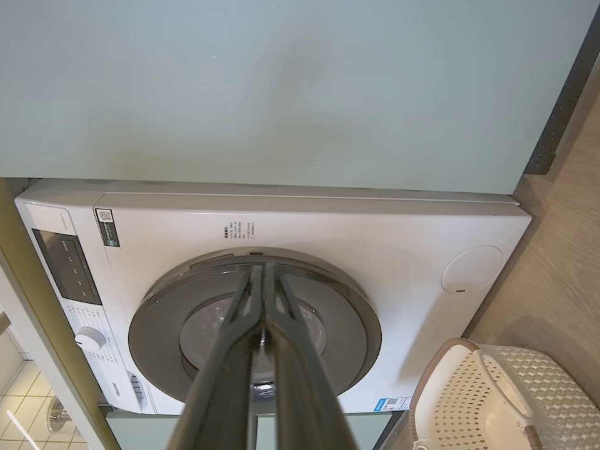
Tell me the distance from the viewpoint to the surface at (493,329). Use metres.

Approx. 0.653 m

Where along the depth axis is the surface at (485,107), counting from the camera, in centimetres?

Approx. 43.4 cm

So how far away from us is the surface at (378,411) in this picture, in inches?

Approx. 33.1 in

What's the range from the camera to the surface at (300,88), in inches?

Approx. 14.9 in

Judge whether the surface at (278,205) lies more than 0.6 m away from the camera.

Nope

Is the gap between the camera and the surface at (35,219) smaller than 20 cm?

Nope

